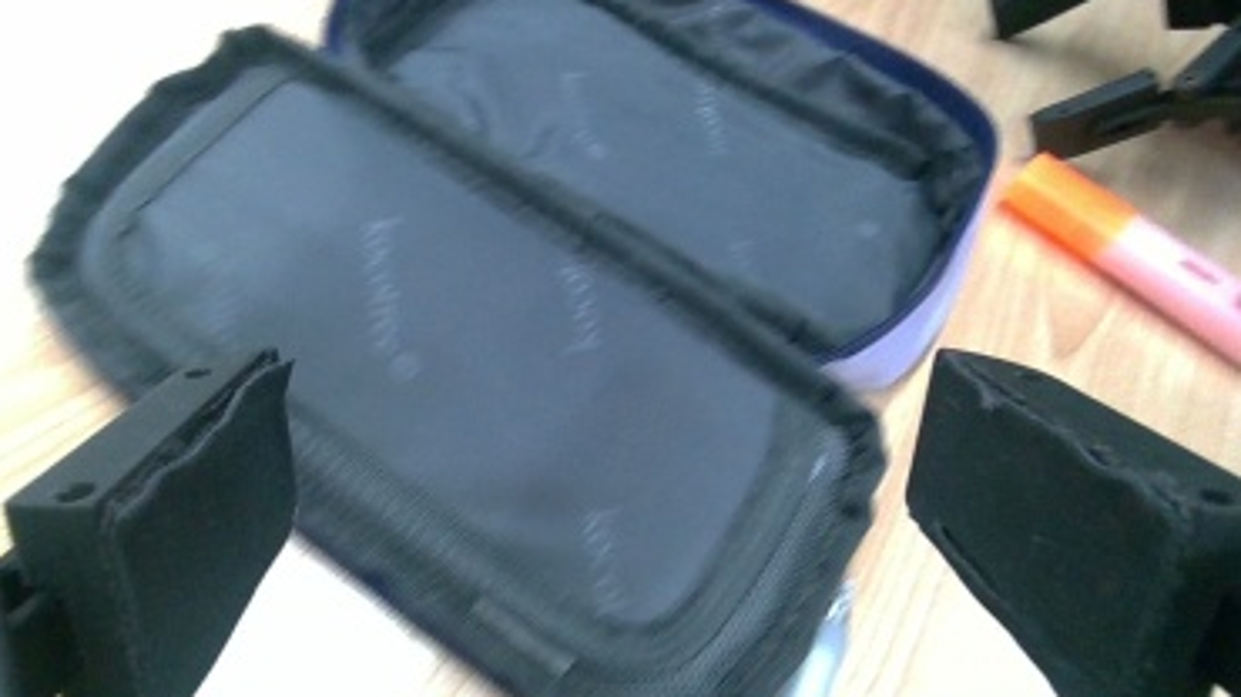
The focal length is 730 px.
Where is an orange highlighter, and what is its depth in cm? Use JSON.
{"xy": [1051, 196], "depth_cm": 26.2}
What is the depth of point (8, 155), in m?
0.229
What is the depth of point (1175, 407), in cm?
23.8
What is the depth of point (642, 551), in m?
0.166
